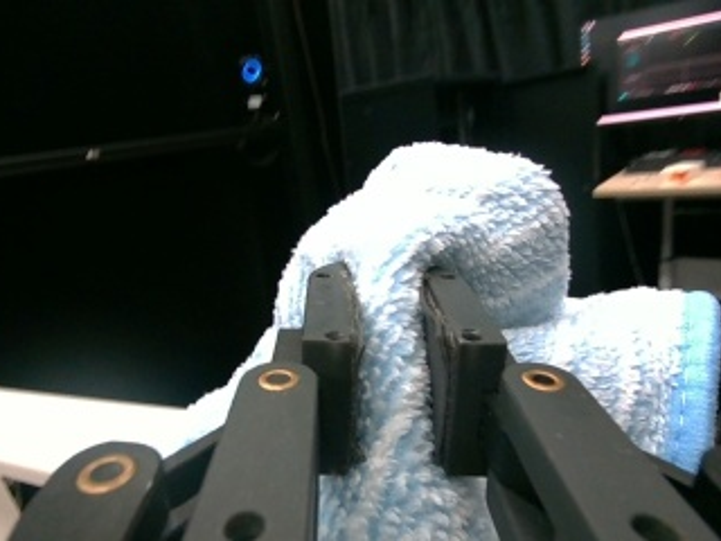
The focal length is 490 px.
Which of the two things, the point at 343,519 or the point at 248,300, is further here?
the point at 248,300

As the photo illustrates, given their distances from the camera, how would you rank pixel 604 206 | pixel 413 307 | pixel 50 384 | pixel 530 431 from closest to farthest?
pixel 530 431
pixel 413 307
pixel 50 384
pixel 604 206

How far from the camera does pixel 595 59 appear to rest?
169.5 cm

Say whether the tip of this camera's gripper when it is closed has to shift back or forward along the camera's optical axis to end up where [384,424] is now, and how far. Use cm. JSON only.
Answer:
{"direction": "back", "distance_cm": 2.8}

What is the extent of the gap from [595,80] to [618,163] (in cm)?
29.9

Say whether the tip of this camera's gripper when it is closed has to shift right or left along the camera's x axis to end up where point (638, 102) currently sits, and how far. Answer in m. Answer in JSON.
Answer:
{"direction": "right", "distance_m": 0.916}

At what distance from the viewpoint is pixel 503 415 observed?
74 millimetres

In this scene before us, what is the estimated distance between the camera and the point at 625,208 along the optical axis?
1847 mm

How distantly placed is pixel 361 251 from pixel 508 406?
0.046 metres

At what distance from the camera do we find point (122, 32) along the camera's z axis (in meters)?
1.267

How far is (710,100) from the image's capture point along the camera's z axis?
1.560m

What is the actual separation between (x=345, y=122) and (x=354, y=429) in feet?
5.705

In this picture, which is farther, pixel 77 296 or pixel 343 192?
pixel 343 192

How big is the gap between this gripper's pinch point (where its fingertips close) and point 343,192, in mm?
1709

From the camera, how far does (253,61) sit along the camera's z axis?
1.603 m

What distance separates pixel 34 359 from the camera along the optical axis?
1.165 meters

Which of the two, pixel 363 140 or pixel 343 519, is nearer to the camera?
pixel 343 519

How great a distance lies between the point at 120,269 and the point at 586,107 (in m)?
1.633

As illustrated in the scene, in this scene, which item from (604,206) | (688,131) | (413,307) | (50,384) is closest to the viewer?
(413,307)

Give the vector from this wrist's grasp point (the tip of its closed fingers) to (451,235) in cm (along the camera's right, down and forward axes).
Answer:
(1.5, -1.4, -1.0)

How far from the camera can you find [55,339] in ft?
3.931

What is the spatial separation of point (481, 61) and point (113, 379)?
5.678 ft

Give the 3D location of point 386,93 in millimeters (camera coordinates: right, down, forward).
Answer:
(87, -610, 1692)

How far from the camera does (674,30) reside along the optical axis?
1.556 m

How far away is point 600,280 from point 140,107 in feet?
5.665

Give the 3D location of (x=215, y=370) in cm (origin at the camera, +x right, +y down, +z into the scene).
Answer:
(-48.4, 33.3, 160.4)

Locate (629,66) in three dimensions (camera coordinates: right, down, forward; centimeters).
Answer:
(88.2, -67.1, 164.3)
